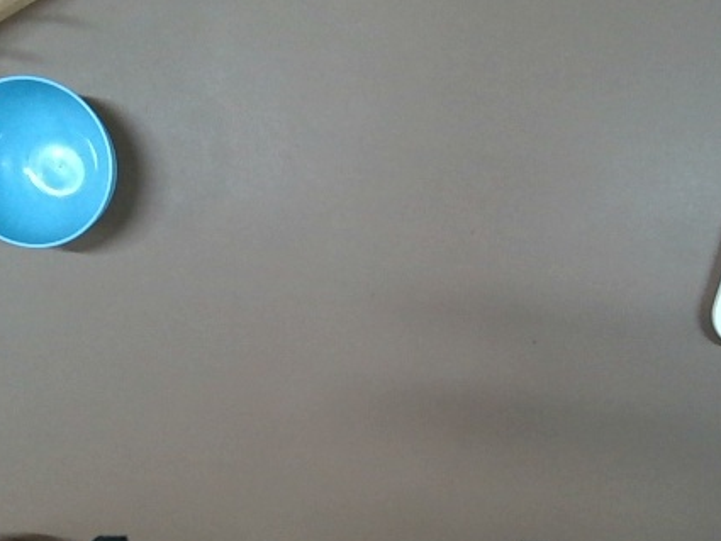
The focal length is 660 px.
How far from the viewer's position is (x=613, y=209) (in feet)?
1.96

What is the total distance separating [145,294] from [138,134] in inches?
5.54

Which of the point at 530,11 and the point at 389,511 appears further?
the point at 389,511

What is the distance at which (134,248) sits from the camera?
59.7 centimetres

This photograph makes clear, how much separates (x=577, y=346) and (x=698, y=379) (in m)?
0.12

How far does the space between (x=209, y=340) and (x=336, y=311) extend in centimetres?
12.1

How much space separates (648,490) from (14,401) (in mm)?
614

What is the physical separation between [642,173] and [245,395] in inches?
16.29

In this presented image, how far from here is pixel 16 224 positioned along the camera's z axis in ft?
1.84

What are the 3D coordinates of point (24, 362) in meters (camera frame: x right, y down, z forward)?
(-0.313, 0.086, 0.606)

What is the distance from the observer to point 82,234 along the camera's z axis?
54.5 centimetres

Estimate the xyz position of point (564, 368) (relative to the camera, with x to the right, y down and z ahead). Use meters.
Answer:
(0.191, 0.093, 0.609)

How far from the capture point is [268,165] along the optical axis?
1.940 feet

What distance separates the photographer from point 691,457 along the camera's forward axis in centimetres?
61.7

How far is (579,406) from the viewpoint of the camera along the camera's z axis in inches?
24.10

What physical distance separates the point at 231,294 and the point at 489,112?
280 mm

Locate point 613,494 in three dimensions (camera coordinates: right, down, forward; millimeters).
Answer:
(246, 218, 620)

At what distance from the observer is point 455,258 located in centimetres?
59.9

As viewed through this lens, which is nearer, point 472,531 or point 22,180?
point 22,180

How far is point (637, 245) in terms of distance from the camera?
59.9 cm
